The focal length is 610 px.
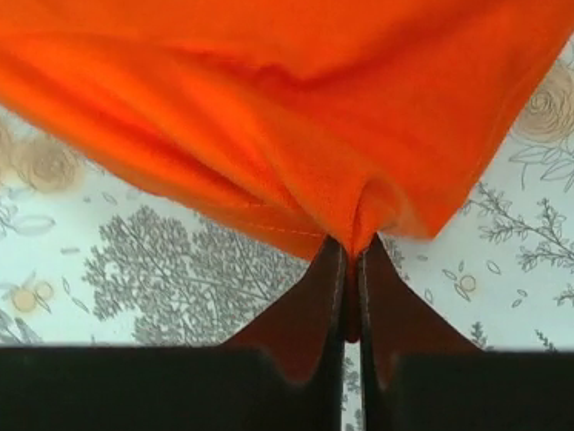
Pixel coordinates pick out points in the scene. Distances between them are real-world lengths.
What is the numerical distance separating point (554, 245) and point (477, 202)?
4.2 cm

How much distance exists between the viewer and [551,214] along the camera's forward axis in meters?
0.273

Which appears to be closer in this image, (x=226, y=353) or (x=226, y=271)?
(x=226, y=353)

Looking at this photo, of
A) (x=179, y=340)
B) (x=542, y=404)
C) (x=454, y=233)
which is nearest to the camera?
(x=542, y=404)

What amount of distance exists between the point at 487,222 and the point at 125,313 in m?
0.179

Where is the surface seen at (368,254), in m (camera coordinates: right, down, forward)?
(0.017, 0.008, 0.123)

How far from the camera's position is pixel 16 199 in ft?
1.023

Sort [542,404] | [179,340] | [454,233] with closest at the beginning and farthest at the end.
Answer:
[542,404], [454,233], [179,340]

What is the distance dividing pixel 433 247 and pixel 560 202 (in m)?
0.064

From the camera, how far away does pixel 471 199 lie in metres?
0.278

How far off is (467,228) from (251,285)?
10.6 centimetres

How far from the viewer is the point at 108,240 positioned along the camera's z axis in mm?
306

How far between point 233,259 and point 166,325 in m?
0.045

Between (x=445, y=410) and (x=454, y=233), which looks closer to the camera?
(x=445, y=410)

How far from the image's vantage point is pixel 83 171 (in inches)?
12.04

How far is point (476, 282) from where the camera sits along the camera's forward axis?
0.280 m

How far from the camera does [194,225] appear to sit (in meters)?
0.299

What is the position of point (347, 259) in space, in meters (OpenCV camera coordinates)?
(0.012, 0.009, 0.123)

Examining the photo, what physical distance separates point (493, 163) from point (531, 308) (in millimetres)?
70

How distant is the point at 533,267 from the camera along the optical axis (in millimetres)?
276

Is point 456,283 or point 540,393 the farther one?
point 456,283

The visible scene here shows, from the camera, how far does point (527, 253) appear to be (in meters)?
0.276

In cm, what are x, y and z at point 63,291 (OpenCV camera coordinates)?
(-10.7, 3.6, 31.1)
